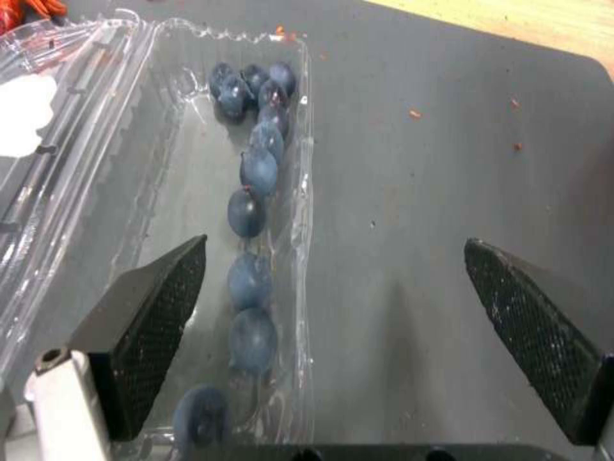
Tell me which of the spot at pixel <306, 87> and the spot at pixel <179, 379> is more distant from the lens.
The spot at pixel <306, 87>.
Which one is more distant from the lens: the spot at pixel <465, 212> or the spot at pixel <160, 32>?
The spot at pixel <160, 32>.
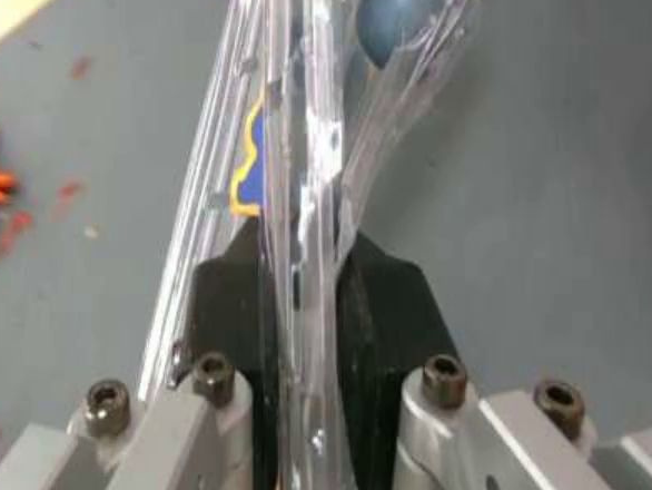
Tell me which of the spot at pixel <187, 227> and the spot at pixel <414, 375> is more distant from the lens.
The spot at pixel <187, 227>.
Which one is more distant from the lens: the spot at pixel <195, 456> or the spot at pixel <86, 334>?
The spot at pixel <86, 334>.
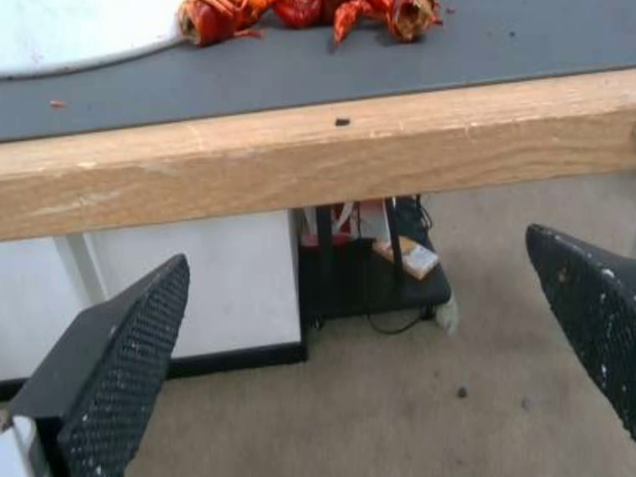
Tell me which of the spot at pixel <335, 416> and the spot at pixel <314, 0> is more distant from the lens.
The spot at pixel <335, 416>.
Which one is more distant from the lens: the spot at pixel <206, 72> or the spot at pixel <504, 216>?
The spot at pixel <504, 216>.
